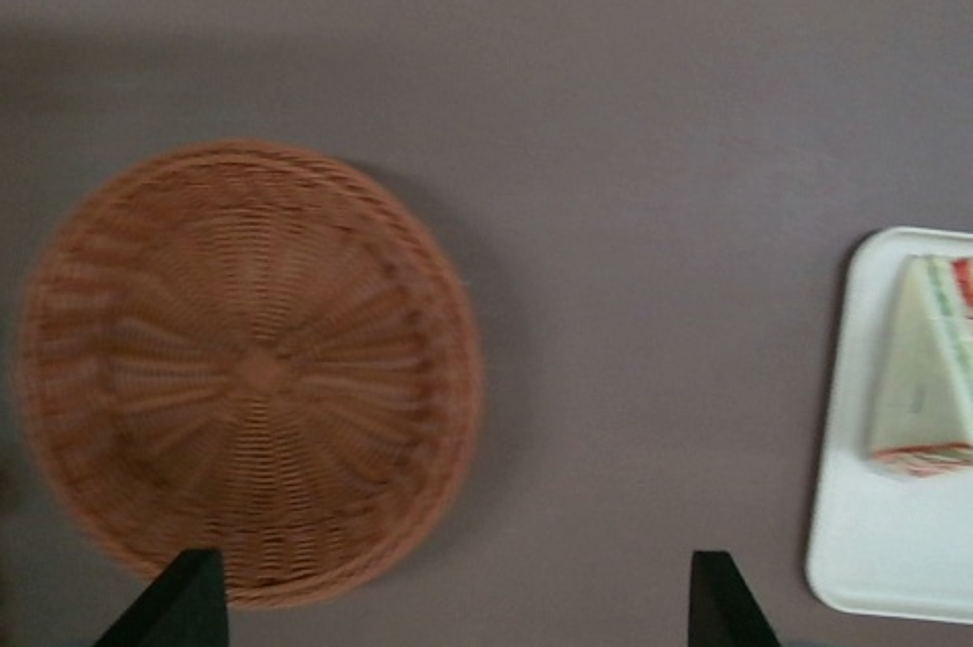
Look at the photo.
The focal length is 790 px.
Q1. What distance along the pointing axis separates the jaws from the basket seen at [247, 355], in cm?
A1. 35.8

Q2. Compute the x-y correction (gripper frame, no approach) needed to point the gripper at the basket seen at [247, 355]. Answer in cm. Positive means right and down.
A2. [-16.8, 3.7]

